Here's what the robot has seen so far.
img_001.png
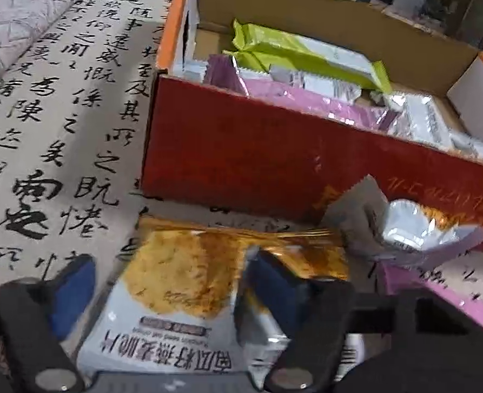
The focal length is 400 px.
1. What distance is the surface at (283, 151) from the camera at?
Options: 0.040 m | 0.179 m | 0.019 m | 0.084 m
0.179 m
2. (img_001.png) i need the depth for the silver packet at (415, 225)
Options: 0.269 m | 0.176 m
0.176 m
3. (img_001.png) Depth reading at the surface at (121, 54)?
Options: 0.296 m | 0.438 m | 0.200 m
0.296 m
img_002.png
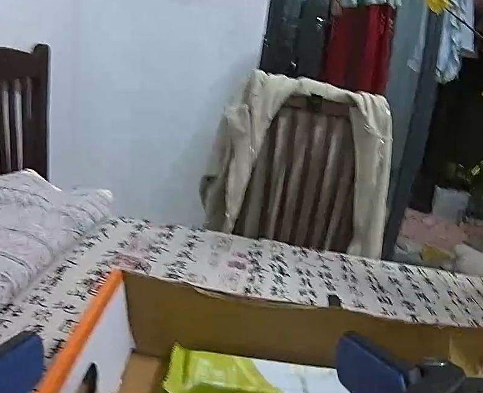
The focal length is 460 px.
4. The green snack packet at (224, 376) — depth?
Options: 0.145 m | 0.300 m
0.300 m
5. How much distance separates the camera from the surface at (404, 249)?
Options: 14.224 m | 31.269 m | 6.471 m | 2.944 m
2.944 m
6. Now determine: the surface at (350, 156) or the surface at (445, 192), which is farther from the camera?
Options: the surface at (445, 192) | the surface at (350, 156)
the surface at (445, 192)
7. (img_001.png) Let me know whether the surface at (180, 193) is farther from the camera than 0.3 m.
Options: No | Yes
No
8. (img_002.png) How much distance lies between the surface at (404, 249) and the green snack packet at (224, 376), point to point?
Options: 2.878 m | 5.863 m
2.878 m
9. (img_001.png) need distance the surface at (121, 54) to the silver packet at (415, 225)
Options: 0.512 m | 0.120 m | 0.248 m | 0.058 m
0.248 m
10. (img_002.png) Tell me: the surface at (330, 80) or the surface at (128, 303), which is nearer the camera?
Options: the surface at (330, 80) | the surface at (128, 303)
the surface at (128, 303)
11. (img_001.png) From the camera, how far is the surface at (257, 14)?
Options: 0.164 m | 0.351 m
0.351 m
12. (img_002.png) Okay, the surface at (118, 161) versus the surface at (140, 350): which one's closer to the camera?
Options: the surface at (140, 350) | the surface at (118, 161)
the surface at (140, 350)
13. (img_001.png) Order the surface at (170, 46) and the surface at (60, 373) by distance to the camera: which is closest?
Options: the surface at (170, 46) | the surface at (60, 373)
the surface at (60, 373)
